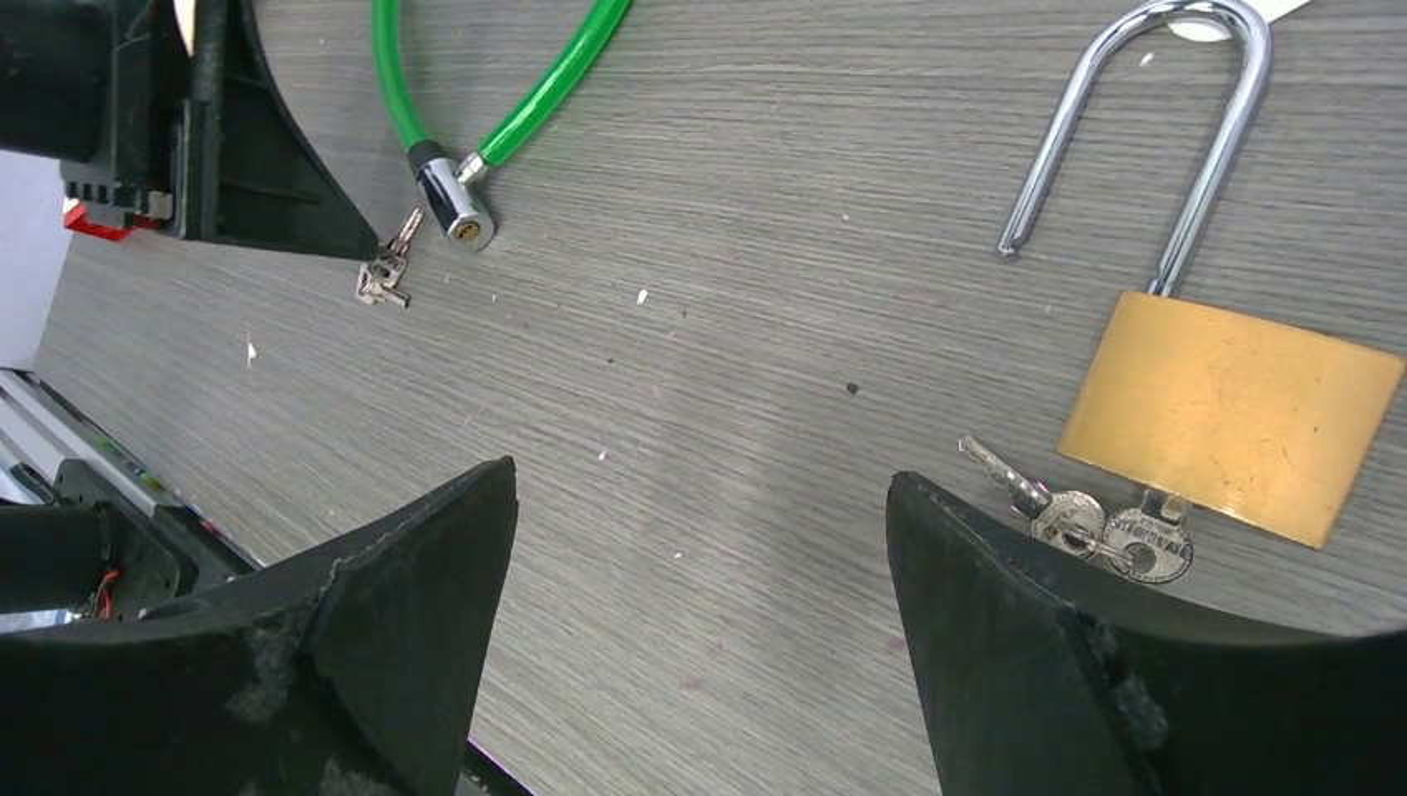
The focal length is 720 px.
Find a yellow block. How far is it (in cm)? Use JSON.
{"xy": [1233, 405], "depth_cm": 16.4}
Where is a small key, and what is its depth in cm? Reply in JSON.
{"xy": [1067, 513], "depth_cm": 18.9}
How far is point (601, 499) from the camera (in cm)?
26.9
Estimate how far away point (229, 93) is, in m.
0.264
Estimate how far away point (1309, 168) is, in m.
0.173
